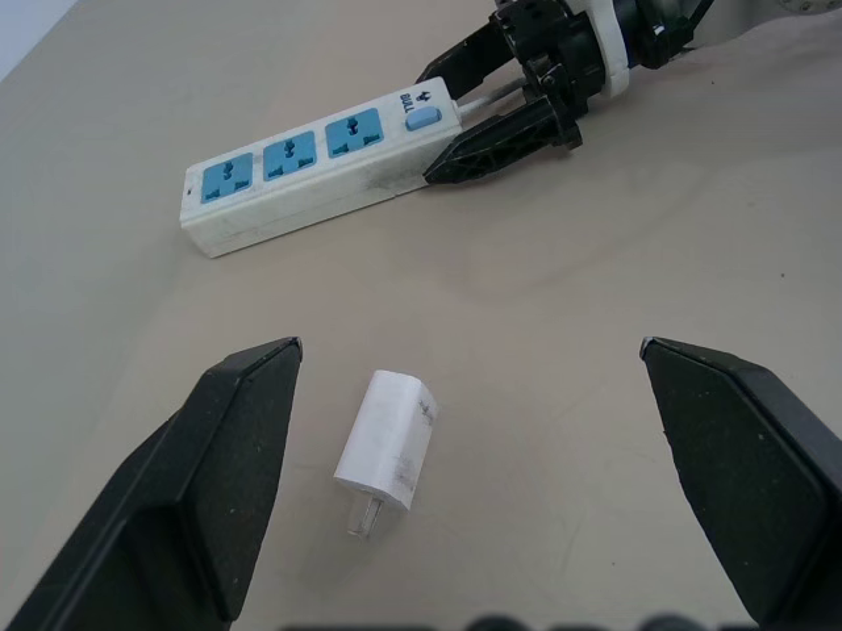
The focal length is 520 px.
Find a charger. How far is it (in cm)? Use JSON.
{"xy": [386, 442], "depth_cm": 18.9}
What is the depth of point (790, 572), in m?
0.064
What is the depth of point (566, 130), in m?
0.263
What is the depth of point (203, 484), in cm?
6.2
